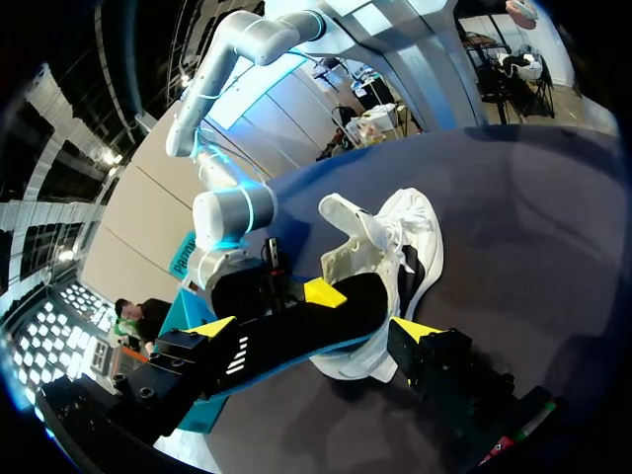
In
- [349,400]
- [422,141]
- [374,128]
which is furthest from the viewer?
[374,128]

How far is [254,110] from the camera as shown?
78.45 inches

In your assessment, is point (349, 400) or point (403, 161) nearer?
point (349, 400)

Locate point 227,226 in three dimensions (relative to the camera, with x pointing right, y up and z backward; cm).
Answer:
(-15.0, 2.7, -34.0)

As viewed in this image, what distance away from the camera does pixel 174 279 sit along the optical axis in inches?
79.91

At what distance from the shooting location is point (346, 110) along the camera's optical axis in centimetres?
231.6

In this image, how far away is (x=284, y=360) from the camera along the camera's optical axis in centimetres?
11.5

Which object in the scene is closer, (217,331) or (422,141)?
(217,331)

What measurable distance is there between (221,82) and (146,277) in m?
2.396

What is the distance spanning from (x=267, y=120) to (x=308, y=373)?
8.257ft

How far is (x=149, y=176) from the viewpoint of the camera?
1574mm

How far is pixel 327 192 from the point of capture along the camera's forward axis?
1.864 ft

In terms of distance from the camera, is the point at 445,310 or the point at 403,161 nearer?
the point at 445,310

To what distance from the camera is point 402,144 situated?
46.1 centimetres

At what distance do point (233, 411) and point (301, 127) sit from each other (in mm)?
2780

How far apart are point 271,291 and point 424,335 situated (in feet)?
0.643

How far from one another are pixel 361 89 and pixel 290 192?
2.219 meters

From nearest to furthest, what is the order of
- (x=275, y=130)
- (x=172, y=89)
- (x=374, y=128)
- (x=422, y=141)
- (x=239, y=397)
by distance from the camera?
(x=239, y=397), (x=422, y=141), (x=374, y=128), (x=275, y=130), (x=172, y=89)

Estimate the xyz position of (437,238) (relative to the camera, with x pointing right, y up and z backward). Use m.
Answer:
(0.168, 0.005, -0.248)

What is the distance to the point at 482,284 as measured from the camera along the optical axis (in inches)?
7.63

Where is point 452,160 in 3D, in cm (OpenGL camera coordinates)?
(27.4, 16.2, -32.4)

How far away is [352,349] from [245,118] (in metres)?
2.401

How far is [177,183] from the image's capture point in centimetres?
177.1
